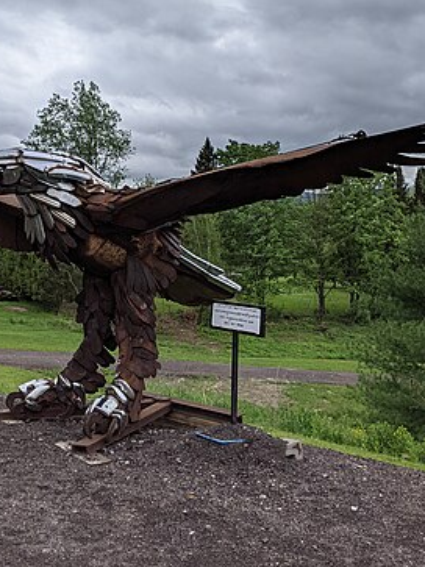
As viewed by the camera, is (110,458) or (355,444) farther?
(355,444)

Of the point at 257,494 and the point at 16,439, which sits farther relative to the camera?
the point at 16,439

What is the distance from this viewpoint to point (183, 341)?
25774 mm

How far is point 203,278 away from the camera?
7485mm

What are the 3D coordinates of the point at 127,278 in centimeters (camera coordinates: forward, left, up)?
(690, 84, 5)

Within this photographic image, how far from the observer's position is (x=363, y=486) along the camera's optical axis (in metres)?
6.00

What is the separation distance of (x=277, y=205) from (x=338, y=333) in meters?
6.15

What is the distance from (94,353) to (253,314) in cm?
185

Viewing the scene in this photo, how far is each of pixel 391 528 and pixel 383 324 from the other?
5670 mm

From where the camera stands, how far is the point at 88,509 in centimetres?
521

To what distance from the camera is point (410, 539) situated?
4.99 meters

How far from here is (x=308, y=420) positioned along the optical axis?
8.68 meters

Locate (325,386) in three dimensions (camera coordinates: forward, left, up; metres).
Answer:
(17.52, -2.73, -2.47)

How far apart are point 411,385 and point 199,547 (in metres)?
6.18

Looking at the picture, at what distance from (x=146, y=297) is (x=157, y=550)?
2.84 m

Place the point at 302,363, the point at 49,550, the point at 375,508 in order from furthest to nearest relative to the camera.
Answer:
the point at 302,363 > the point at 375,508 > the point at 49,550

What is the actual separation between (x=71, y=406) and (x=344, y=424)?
14.1 feet

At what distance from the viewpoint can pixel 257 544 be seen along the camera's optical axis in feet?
15.6

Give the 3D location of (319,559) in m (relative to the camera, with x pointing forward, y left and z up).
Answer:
(4.56, -0.65, -1.70)

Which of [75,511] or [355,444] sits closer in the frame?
[75,511]

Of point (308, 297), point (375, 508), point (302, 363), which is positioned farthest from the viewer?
point (308, 297)

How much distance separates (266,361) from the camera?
21937 millimetres

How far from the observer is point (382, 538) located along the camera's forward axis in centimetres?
498
